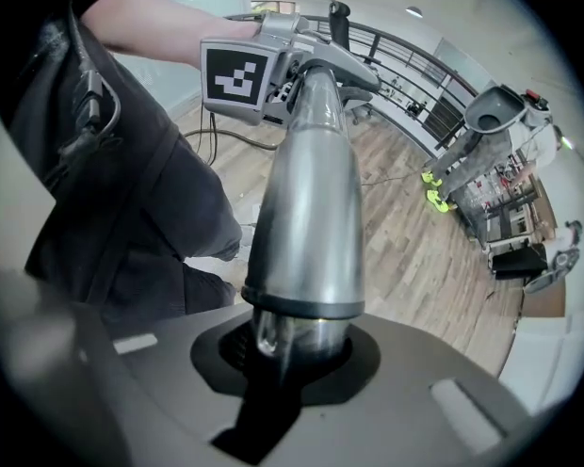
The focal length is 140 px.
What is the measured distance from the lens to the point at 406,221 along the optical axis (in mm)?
1017

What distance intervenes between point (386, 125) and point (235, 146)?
1792mm

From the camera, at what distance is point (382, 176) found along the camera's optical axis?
1.111m

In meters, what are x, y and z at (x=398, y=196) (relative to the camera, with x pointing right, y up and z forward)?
(0.952, 0.327, 1.073)

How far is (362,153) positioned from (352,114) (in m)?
0.676

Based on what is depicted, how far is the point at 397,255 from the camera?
3.100 ft

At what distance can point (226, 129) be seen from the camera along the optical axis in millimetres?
1178

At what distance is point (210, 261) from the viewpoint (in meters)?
0.871

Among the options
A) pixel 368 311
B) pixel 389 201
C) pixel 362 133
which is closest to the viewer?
pixel 368 311

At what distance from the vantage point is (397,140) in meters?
1.261

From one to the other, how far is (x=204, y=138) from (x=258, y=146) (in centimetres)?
61.4

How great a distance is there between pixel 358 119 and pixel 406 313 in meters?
2.005

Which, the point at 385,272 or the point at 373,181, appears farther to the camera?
the point at 373,181

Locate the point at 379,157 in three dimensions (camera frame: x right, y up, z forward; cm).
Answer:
(85.4, 73.8, 116.6)

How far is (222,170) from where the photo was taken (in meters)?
1.052

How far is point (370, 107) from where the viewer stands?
4.320 feet

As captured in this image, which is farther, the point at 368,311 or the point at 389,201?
the point at 389,201

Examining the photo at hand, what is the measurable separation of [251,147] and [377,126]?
1.466 m

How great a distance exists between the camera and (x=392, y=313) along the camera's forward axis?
843 mm

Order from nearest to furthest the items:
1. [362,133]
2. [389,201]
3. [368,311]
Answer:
[368,311] → [389,201] → [362,133]

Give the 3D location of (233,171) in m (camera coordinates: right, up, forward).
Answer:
(-0.478, 0.501, 1.052)

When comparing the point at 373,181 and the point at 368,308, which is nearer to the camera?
the point at 368,308

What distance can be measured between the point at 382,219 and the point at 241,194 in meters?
1.107
